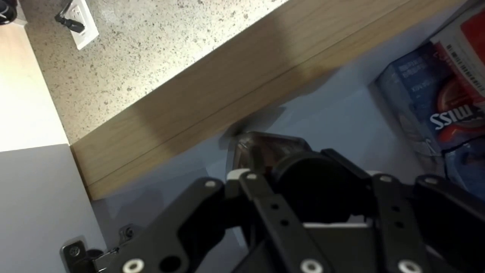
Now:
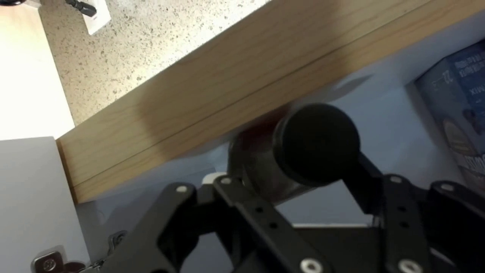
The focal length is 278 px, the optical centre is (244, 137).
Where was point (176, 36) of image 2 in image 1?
[162, 49]
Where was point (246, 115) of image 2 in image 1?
[234, 116]
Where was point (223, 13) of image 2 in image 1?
[206, 27]
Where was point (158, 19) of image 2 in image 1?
[145, 33]
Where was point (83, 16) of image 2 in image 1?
[71, 32]
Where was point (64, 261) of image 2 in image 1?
[86, 248]
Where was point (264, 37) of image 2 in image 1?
[245, 54]
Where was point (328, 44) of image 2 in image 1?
[294, 59]
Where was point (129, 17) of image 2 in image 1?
[116, 32]
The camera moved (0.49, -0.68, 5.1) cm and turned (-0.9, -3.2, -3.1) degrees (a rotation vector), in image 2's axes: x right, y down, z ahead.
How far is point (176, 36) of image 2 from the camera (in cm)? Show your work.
Same point in image 1: (162, 49)
Lens distortion: small
With the camera's turn undone = (162, 49) rotated by (0.9, 3.2, 3.1) degrees = (183, 42)
Parallax in x = 183 - 176 = 7 px, too small to triangulate
Estimated depth: about 56.5 cm
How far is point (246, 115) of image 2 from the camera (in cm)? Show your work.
Same point in image 1: (234, 116)
Lens distortion: small
With the camera's turn undone = (234, 116) rotated by (0.9, 3.2, 3.1) degrees = (251, 112)
Parallax in x = 251 - 246 = 5 px, too small to triangulate
Estimated depth: about 20.0 cm
